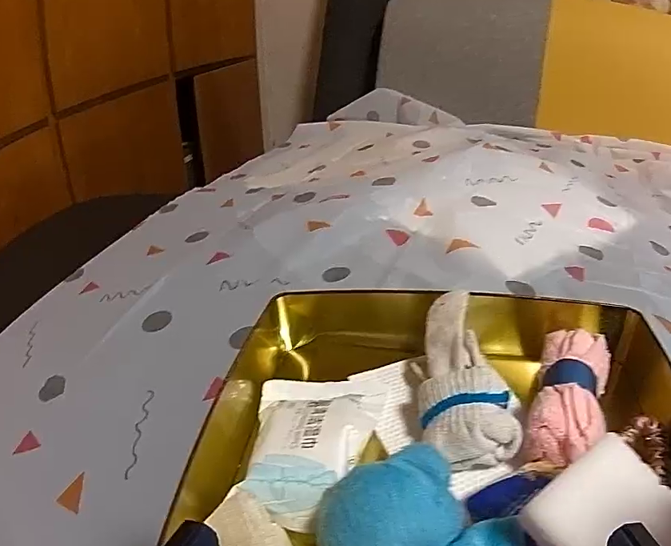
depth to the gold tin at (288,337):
37.5 cm.
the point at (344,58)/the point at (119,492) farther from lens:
The point at (344,58).
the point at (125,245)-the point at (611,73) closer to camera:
The point at (125,245).
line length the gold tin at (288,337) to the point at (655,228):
53.7 cm.
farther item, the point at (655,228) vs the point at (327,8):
The point at (327,8).
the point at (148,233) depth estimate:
64.3 cm.
